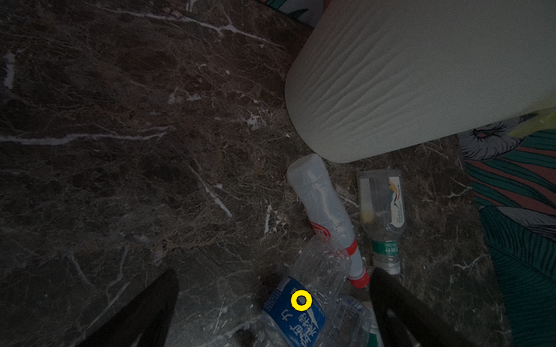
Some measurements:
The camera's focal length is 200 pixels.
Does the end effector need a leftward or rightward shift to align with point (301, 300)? right
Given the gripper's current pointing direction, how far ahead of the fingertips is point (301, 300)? 0.067 meters
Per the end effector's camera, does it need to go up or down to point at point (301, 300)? down
